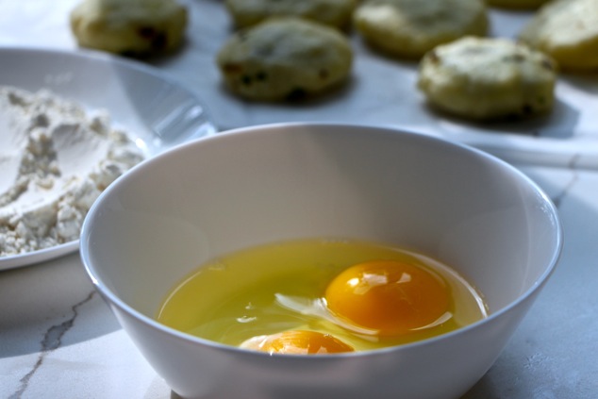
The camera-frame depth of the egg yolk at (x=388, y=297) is 17.3in.
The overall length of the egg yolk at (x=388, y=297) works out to 1.6in.
